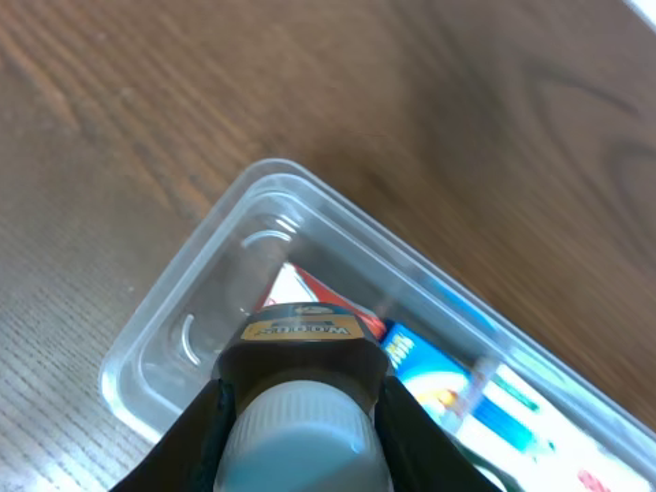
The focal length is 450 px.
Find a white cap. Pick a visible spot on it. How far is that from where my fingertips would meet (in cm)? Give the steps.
Where the fingertips would meet: at (287, 403), depth: about 9.5 cm
White cap: at (302, 446), depth: about 7.1 cm
Ahead = object depth - fingertip depth = 7.1 - 9.5 = -2.4 cm
Right of the fingertips: about 0.3 cm
Down from the fingertips: about -0.2 cm
Distance = sqrt(ahead^2 + right^2 + down^2) = sqrt((-2.4)^2 + 0.3^2 + (-0.2)^2) = 2.4 cm
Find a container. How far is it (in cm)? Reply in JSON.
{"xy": [280, 219], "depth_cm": 29.4}
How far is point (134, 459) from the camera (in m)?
0.274
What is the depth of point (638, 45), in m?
0.344
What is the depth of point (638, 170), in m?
0.339
